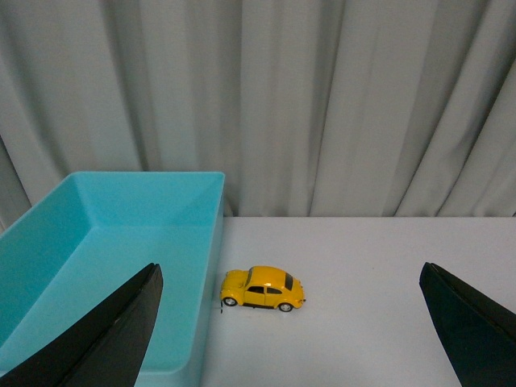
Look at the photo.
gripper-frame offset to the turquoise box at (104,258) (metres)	left by 0.24; down by 0.25; forward by 0.29
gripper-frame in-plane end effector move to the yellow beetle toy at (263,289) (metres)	left by 0.00; down by 0.22
